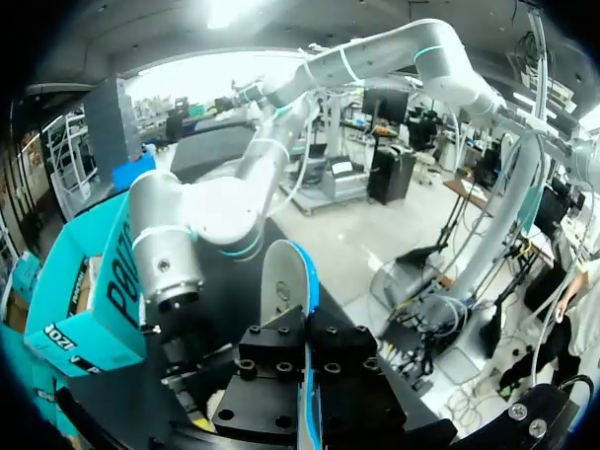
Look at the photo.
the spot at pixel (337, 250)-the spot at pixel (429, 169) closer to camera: the spot at pixel (337, 250)
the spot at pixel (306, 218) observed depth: 1.92 m
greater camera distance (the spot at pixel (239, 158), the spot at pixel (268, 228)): the spot at pixel (239, 158)
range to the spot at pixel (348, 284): 1.32 m
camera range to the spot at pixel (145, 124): 2.78 m
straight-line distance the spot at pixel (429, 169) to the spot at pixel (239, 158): 3.43 m
